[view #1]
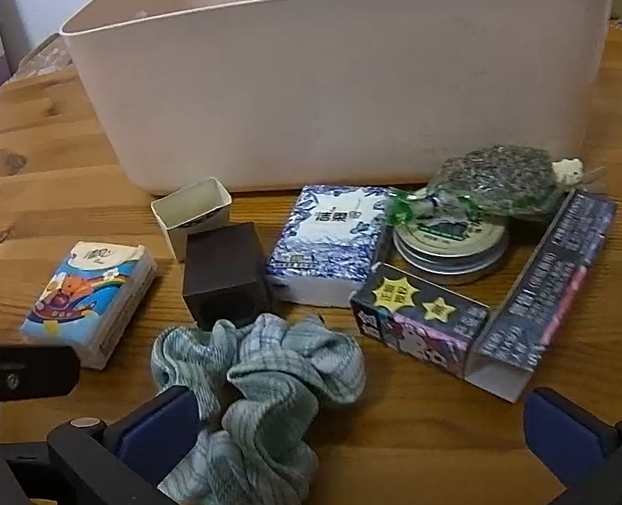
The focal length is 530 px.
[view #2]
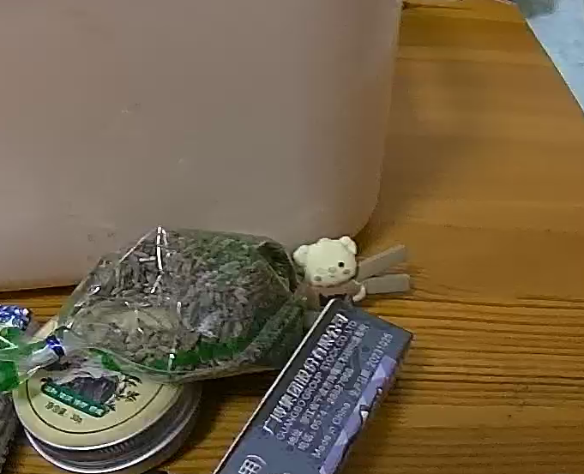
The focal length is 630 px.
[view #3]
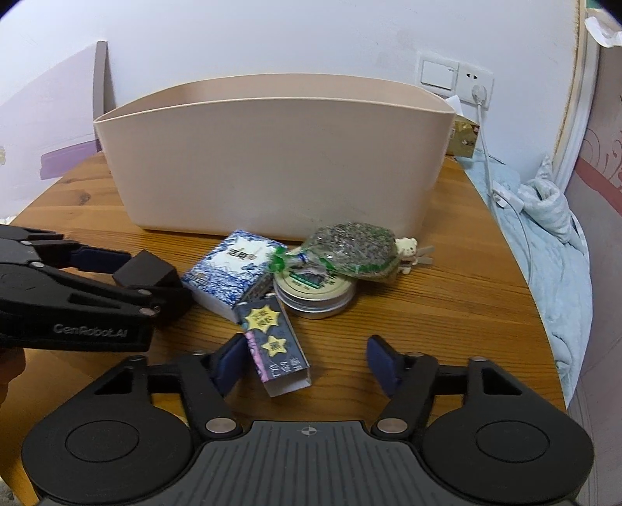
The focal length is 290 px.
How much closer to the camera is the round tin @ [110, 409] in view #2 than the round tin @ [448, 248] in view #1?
7.5 centimetres.
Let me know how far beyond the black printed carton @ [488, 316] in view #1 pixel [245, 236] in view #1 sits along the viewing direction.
4.2 centimetres.
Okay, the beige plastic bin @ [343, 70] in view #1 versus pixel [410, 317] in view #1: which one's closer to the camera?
Pixel [410, 317] in view #1.
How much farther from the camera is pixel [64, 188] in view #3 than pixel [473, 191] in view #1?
12.8 centimetres.
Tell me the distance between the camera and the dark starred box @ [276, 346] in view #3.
14.2 centimetres.
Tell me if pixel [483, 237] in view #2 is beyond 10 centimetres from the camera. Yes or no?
Yes.
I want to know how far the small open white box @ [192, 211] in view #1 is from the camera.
23.9 centimetres.
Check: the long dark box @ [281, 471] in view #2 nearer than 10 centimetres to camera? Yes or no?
No.
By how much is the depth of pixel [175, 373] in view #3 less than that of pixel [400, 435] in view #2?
8.6 centimetres.
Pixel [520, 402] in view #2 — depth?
17.1 centimetres.
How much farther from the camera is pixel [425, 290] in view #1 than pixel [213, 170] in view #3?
2.8 centimetres.
